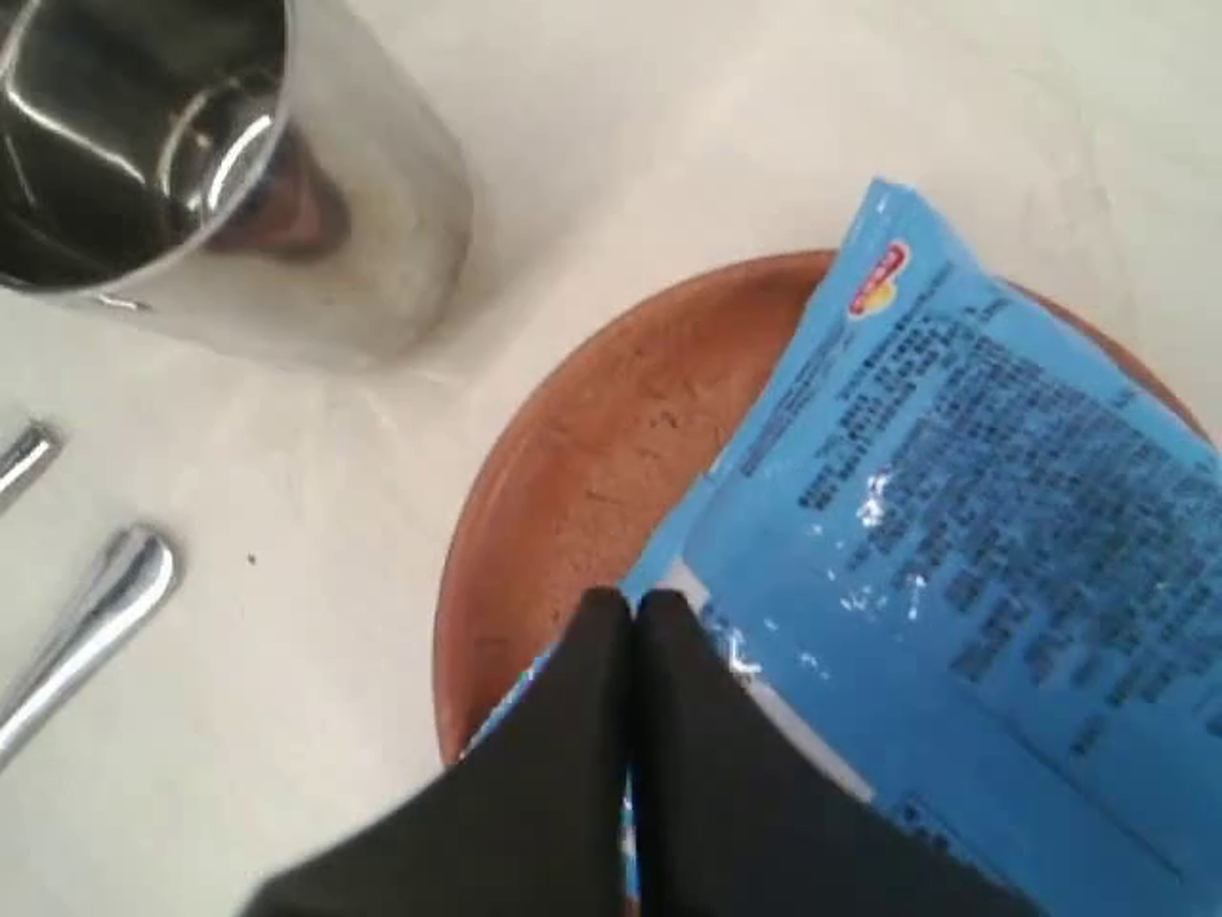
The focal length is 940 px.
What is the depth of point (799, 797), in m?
0.071
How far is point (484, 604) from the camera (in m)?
0.179
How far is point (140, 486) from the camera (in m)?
0.211
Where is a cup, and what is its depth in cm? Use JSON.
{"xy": [197, 190], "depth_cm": 19.7}
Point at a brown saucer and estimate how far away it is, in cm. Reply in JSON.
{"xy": [634, 415], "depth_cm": 18.2}
